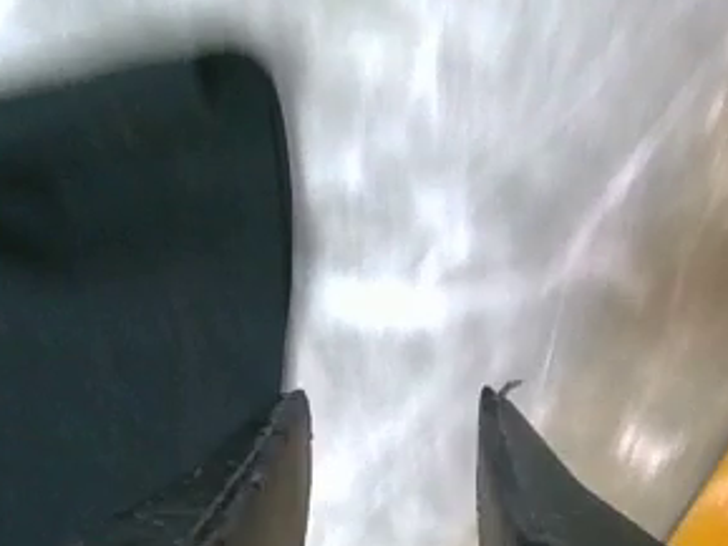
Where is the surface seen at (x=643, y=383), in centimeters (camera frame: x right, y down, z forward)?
(6.4, 2.5, 22.3)

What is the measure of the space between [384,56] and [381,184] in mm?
26

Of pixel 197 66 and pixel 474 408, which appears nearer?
pixel 197 66

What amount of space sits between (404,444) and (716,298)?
3.05 inches

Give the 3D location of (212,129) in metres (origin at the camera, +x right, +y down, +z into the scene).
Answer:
(-0.029, -0.027, 0.192)

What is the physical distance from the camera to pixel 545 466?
0.368ft

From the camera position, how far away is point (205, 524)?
96 millimetres

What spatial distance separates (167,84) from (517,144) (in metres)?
0.07

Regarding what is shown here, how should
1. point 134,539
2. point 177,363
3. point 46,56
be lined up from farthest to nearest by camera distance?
1. point 177,363
2. point 46,56
3. point 134,539

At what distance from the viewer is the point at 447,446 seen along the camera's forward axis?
0.23m

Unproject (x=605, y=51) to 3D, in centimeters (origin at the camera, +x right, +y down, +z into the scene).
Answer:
(4.8, -4.4, 19.3)

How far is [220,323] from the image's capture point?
0.676 feet

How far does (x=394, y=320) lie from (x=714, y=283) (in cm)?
7.2

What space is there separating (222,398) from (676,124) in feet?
0.36

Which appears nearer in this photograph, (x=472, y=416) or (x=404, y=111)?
(x=404, y=111)

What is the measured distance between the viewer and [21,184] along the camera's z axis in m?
0.19

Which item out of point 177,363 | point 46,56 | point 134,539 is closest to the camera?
point 134,539

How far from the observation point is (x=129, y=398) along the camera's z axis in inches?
8.30

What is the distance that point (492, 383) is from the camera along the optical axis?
0.22 m

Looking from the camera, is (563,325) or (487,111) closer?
(487,111)

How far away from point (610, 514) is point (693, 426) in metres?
0.14

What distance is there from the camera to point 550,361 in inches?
8.62

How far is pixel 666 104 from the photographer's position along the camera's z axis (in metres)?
0.20
